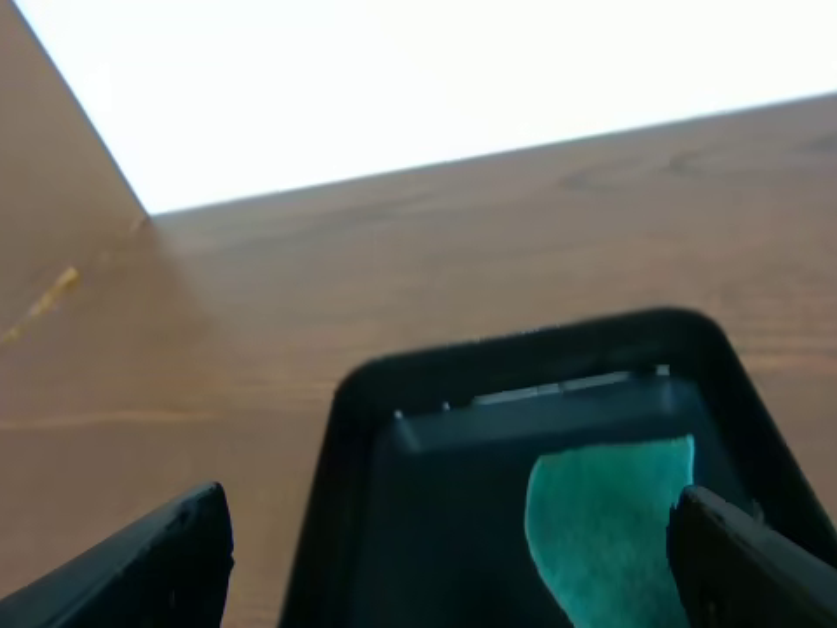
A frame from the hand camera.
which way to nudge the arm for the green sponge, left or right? Right.
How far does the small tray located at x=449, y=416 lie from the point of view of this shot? Approximately 30.6 cm.
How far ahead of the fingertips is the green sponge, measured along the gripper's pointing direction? Approximately 9.5 cm.
